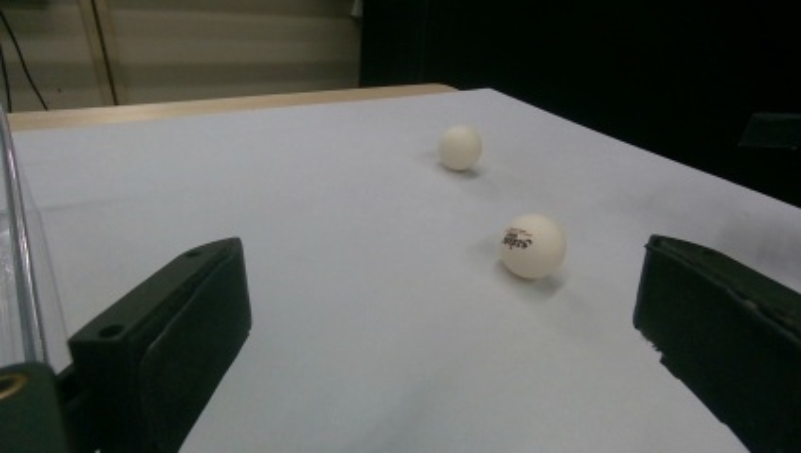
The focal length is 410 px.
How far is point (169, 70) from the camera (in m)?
1.345
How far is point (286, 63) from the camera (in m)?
1.604
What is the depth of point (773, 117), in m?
0.293
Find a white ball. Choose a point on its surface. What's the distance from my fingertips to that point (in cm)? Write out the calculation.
Where the fingertips would meet: at (435, 253), depth ≈ 11.4 cm
White ball: at (531, 244), depth ≈ 23.5 cm
Forward = object depth - fingertip depth = 23.5 - 11.4 = 12.1 cm
Right of the fingertips ≈ 6.5 cm
Down from the fingertips ≈ 0.3 cm
Straight-line distance = √(forward² + right² + down²) = √(12.1² + 6.5² + 0.3²) = 13.7 cm
